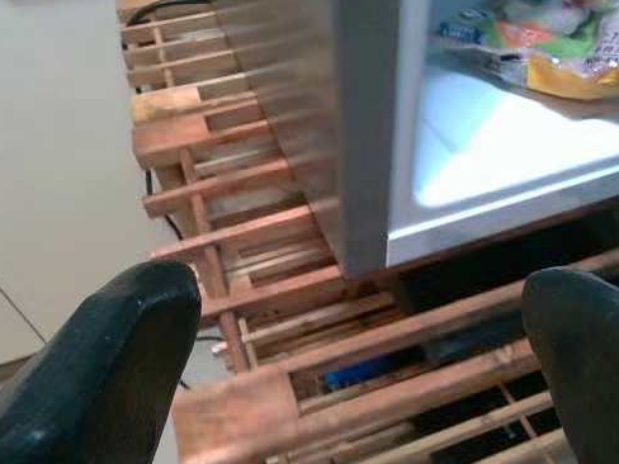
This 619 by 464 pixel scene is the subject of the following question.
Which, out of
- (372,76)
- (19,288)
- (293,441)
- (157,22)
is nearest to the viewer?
(372,76)

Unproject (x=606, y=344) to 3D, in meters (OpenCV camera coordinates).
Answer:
(0.043, 0.016, 0.073)

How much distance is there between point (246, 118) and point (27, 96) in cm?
33.3

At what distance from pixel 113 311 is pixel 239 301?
0.557 ft

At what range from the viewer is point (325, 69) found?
0.580 feet

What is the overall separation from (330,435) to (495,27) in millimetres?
242

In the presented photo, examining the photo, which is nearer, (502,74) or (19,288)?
(502,74)

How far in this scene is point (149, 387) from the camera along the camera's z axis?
76 mm

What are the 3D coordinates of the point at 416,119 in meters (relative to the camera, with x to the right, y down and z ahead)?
(0.041, -0.042, 0.193)

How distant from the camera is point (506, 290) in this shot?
247 millimetres

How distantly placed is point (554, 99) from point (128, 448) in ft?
0.942

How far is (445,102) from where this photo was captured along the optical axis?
0.289 meters

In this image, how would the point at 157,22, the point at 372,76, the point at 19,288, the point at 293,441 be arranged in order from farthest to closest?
the point at 19,288
the point at 157,22
the point at 293,441
the point at 372,76

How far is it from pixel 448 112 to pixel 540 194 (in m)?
0.070

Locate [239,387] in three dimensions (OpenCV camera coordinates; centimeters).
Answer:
(-3.0, 6.6, 21.8)

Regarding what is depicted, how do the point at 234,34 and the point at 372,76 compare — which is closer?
the point at 372,76

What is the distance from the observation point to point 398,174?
208 mm

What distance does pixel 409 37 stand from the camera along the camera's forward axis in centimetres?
16.2

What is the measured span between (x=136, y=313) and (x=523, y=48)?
27.3cm

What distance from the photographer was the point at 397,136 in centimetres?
19.2

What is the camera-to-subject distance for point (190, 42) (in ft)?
1.407

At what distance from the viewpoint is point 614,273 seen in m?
0.258

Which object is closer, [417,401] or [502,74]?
[417,401]
